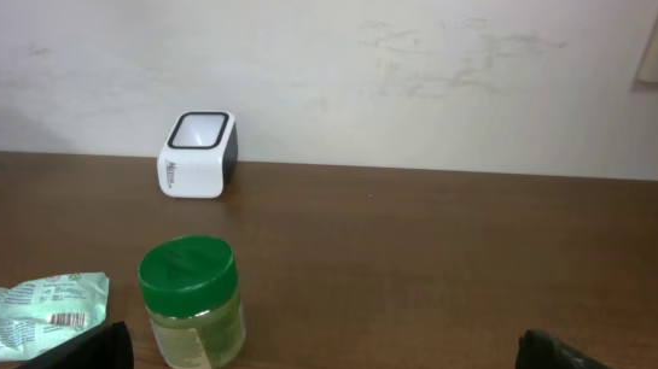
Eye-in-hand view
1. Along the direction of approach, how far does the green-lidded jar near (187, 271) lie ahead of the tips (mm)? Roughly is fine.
147
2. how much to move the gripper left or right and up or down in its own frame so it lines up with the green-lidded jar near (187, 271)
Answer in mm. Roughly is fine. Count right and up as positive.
(-85, -78)
